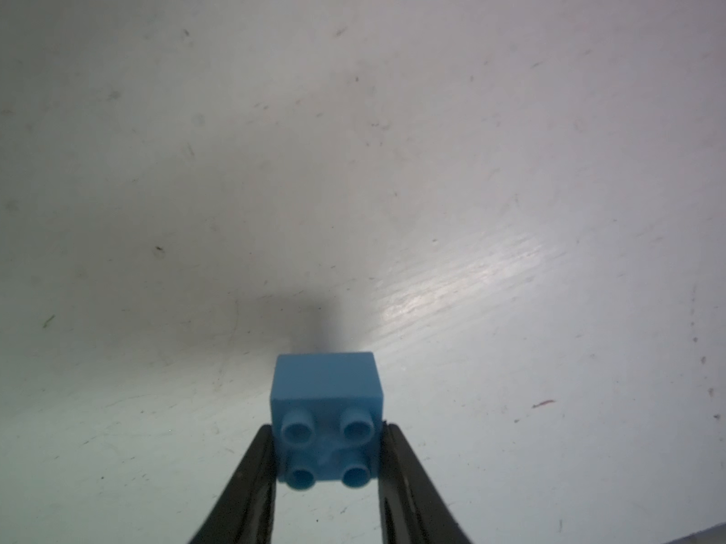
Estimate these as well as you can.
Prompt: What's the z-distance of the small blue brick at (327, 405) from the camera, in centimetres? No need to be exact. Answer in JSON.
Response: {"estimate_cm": 8}

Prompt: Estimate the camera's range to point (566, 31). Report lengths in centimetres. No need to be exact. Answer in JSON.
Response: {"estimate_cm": 10}

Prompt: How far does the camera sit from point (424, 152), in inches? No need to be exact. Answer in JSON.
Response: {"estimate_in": 4}

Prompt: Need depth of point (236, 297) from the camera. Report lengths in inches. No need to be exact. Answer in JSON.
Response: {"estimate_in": 4}

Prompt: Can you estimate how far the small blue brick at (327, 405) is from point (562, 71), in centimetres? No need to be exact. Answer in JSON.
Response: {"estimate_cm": 12}

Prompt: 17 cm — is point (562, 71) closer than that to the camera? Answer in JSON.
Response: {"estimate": true}

